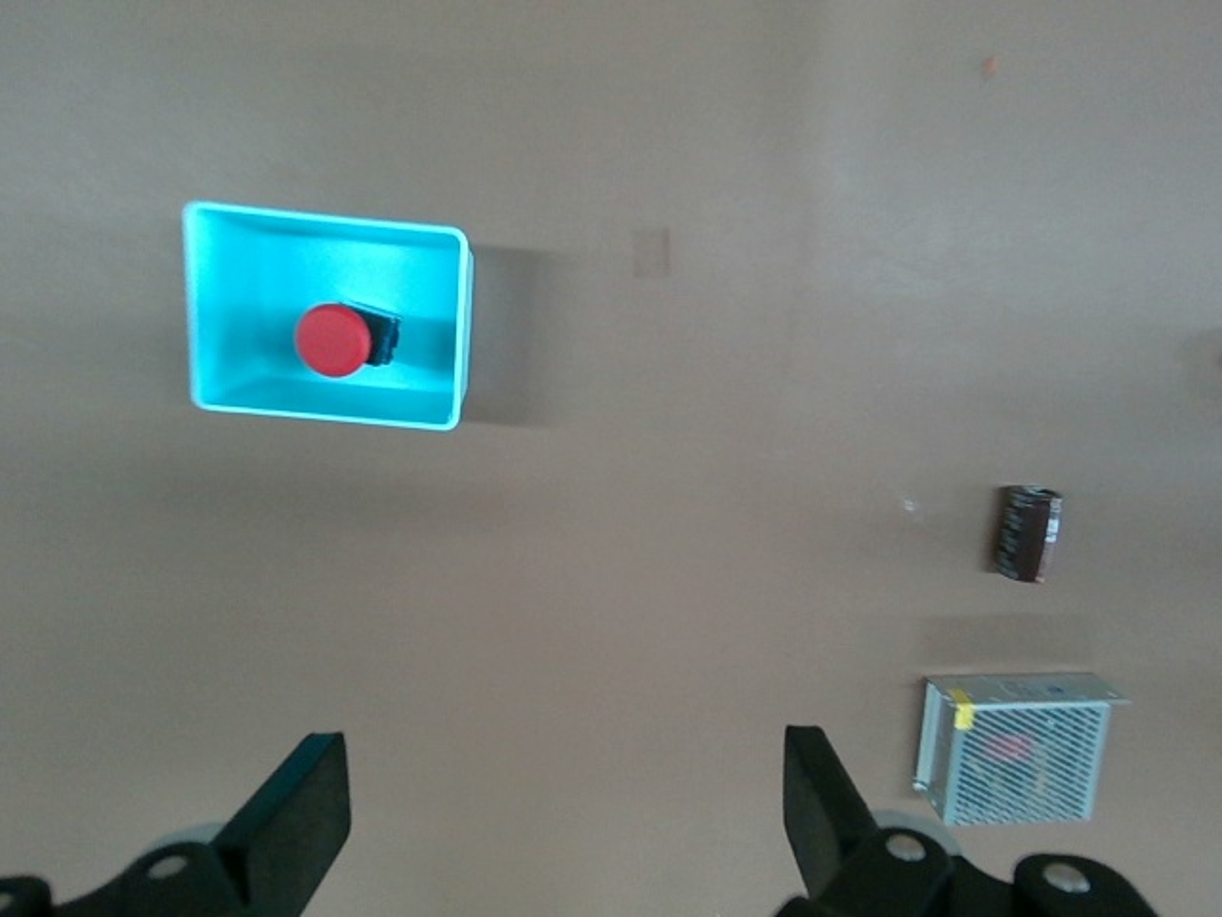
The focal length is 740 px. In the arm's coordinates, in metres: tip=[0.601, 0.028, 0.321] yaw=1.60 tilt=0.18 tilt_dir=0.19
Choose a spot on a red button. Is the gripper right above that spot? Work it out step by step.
Red button: pixel (333, 335)
Going straight down, the gripper lands at: (585, 430)
Offset right in the picture ≈ -0.129 m
Offset up in the picture ≈ 0.072 m
Picture right, in the arm's axes = (cos(yaw), sin(yaw)) = (cos(1.60), sin(1.60)) = (-0.029, 1.000)
Picture up, in the arm's axes = (-sin(yaw), cos(yaw)) = (-1.000, -0.029)
Move = offset right · picture right + offset up · picture up = -0.129 · (-0.029, 1.000) + 0.072 · (-1.000, -0.029) = (-0.068, -0.131) m
Goal = tip + move = (0.601, 0.028) + (-0.068, -0.131) = (0.533, -0.103) m
Length of the move = √((-0.068)² + (-0.131)²) = 0.148 m
Lined up (within 0.02 m)? 0.148 ≥ 0.02, so no
